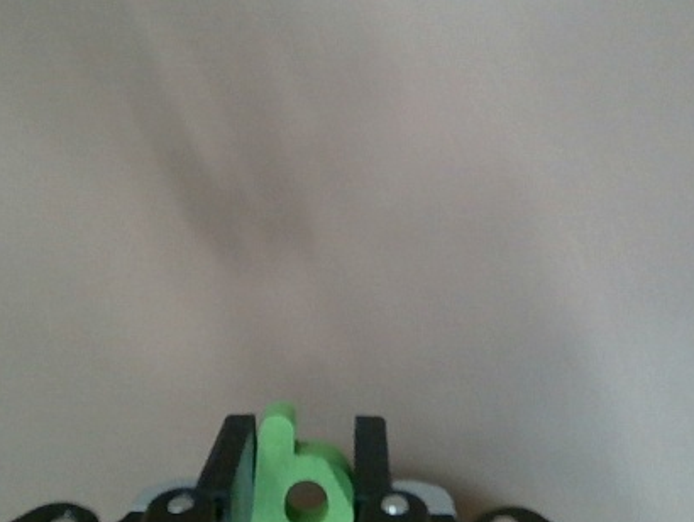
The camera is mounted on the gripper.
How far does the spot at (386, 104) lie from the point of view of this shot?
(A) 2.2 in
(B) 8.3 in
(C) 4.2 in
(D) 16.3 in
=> (B)
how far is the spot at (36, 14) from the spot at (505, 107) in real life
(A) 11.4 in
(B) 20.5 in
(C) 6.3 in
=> (C)
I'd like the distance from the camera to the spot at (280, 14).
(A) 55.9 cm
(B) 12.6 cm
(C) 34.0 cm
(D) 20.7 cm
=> (D)
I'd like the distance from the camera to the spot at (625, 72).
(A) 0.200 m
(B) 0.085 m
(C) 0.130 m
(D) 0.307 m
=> (A)
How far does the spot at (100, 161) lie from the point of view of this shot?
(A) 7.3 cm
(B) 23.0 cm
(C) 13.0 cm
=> (B)
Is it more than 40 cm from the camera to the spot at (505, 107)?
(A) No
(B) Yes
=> (A)
